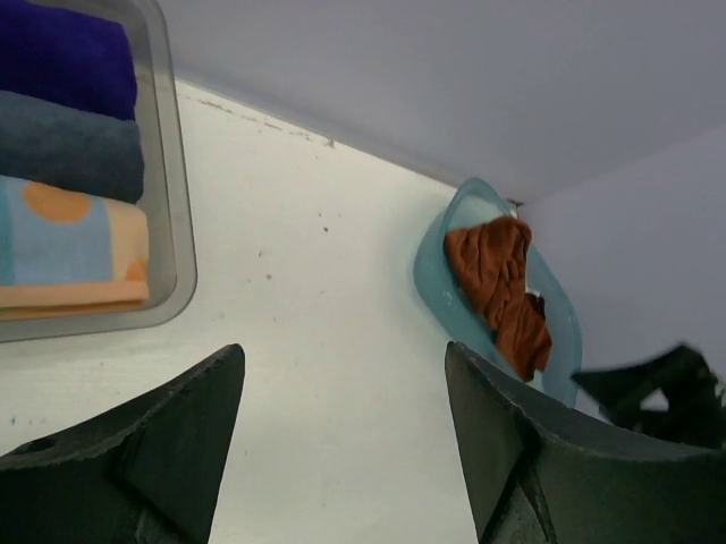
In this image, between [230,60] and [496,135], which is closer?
[230,60]

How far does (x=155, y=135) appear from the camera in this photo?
374 mm

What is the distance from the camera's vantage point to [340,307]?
0.541 meters

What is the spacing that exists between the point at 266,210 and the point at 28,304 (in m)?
0.258

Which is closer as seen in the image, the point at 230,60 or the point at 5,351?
the point at 5,351

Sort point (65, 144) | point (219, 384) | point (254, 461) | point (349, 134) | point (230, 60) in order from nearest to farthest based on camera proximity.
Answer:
1. point (219, 384)
2. point (65, 144)
3. point (254, 461)
4. point (230, 60)
5. point (349, 134)

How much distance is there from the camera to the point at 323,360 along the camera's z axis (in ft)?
1.664

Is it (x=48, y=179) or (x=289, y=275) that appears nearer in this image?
(x=48, y=179)

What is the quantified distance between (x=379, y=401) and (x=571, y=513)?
494 mm

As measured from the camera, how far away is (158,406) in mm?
92

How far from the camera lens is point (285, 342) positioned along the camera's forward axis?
482 mm

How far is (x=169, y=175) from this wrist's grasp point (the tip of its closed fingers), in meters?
0.290

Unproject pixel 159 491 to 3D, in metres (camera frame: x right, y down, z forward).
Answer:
(-0.041, 0.042, 0.086)

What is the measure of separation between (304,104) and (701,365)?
521 mm

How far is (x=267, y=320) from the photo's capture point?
475 millimetres

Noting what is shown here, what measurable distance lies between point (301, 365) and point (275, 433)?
0.249 ft

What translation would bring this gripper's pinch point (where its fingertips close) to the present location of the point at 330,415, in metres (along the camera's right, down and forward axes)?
(-0.036, 0.132, 0.346)

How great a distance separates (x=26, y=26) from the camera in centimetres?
33.1

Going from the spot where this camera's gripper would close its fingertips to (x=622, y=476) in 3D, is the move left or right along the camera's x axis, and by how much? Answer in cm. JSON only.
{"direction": "right", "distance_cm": 3.7}

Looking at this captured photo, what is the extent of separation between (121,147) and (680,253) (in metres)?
0.776

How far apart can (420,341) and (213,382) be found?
511 millimetres

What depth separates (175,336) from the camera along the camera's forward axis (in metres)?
0.411

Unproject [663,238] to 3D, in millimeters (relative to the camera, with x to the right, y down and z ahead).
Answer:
(480, -61, 718)

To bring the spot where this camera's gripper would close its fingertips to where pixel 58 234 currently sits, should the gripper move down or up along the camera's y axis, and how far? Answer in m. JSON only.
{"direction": "up", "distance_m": 0.054}

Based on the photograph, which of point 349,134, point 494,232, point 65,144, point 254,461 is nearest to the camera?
point 65,144

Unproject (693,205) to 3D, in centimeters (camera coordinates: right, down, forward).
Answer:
(51.0, -11.1, 69.0)

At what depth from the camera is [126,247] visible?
0.341 metres
